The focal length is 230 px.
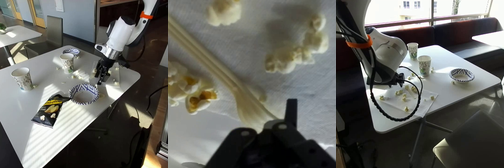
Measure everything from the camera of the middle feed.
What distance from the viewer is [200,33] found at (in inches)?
5.97

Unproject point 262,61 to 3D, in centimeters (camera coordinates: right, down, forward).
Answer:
(0.7, -1.5, 15.3)

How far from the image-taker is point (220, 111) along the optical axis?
19.3 centimetres

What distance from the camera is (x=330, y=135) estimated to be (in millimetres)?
183

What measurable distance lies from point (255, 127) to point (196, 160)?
0.344 feet

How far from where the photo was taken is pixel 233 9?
124 mm

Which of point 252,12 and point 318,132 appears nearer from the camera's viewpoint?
point 252,12

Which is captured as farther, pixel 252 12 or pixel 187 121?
pixel 187 121

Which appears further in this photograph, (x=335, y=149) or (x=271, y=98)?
(x=335, y=149)

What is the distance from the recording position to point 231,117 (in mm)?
196

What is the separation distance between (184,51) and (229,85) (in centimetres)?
3.7

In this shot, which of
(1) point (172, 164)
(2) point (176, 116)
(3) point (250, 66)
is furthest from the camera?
(1) point (172, 164)

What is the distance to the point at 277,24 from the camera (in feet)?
0.44

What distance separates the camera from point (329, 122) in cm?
17.4

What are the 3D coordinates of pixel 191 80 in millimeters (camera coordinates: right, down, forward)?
(-40, -2, 171)

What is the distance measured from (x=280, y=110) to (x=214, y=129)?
2.61 inches

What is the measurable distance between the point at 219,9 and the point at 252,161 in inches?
3.13

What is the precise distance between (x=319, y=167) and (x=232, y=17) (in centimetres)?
8.8

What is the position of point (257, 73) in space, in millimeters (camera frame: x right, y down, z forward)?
(4, -7, 161)

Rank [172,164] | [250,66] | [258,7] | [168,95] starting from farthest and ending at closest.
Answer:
[172,164], [168,95], [250,66], [258,7]

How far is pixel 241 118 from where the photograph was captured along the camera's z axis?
0.18 m

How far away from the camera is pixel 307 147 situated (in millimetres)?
94

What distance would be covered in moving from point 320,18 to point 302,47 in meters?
0.02
